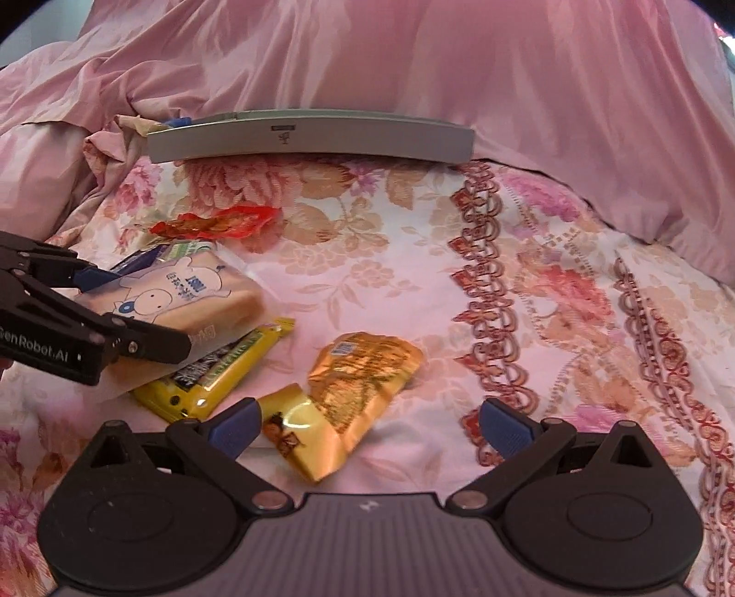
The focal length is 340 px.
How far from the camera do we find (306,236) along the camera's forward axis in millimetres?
320

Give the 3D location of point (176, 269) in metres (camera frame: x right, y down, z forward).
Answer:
(-0.132, -0.034, 0.204)

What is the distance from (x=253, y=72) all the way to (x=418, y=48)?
29.3 cm

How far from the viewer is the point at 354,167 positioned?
12.66 inches

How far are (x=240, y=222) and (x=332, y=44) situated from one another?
0.352 m

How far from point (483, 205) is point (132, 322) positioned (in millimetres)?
308

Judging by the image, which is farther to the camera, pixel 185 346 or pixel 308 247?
pixel 308 247

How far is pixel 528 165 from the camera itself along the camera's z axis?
369 mm

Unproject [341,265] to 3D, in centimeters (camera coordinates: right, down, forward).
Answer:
(-2.5, -4.6, 28.9)

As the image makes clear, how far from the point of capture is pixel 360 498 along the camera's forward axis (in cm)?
5.8

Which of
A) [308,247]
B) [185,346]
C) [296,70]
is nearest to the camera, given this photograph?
[185,346]

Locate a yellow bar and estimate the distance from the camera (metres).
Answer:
[216, 376], 0.176 metres

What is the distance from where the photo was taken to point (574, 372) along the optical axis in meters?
0.208

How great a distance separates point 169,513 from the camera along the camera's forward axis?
46 millimetres

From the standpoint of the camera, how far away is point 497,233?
12.47 inches

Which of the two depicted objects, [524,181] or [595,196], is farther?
[595,196]

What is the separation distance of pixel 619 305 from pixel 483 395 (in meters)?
0.198

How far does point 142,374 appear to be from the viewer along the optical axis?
0.484 ft
